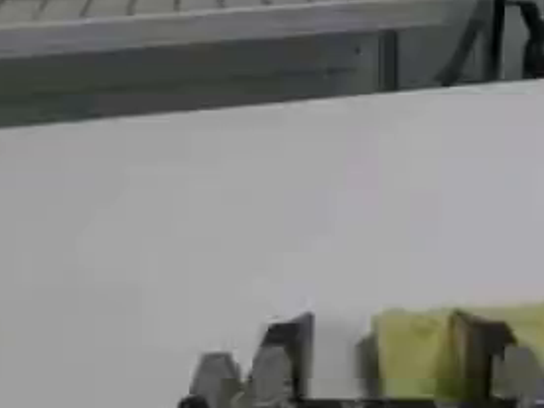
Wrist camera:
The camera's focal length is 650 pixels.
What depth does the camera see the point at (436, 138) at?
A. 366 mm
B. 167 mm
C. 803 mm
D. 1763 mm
A.
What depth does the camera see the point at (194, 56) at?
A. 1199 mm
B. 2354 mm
A.
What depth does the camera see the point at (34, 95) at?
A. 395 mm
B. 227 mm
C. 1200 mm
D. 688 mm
C.
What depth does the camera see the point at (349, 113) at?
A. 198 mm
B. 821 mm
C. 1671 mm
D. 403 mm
D.
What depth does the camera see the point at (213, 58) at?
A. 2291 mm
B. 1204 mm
B.
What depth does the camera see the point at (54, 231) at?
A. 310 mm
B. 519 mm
A.
